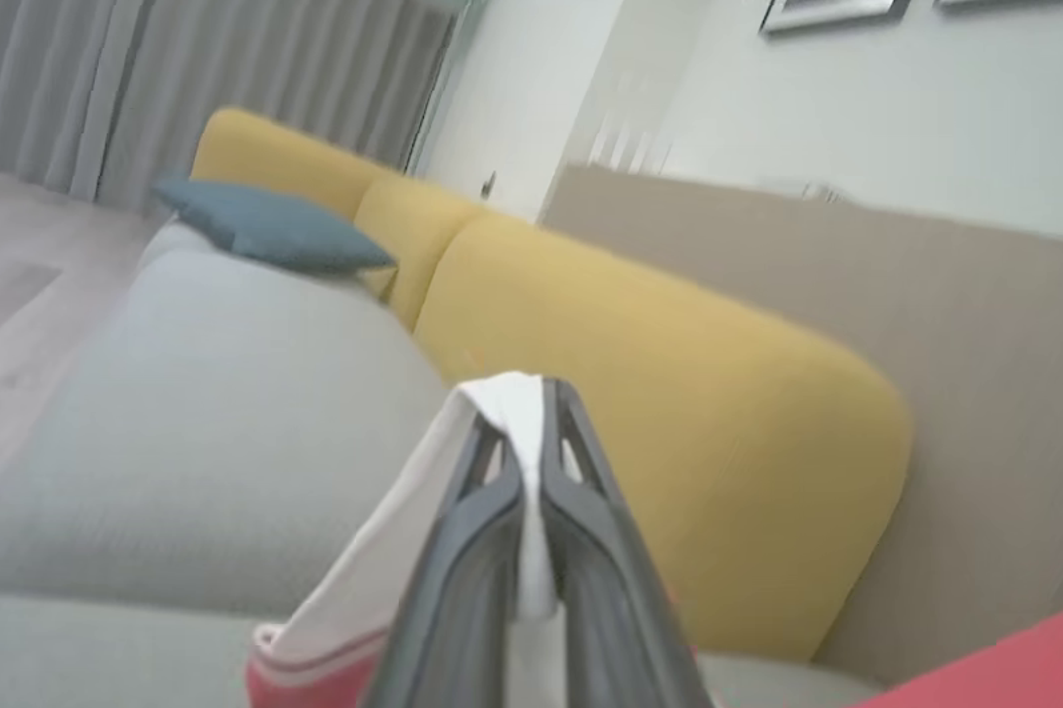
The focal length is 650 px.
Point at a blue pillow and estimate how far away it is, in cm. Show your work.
Location: (268, 226)
Endpoints: (163, 201), (394, 258)
Apparent size = √((394 − 163)² + (258 − 201)²) = 238 px
True size ≈ 58.8 cm
Distance = focal length × true size / apparent size = 650 × 58.8 / 238 = 160.6 cm
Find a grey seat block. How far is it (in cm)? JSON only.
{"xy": [191, 486], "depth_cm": 56.0}
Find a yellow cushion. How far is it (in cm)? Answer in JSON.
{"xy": [755, 430], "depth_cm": 67.2}
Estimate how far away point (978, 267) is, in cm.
80.8
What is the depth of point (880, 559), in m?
0.81
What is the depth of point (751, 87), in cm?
170.5
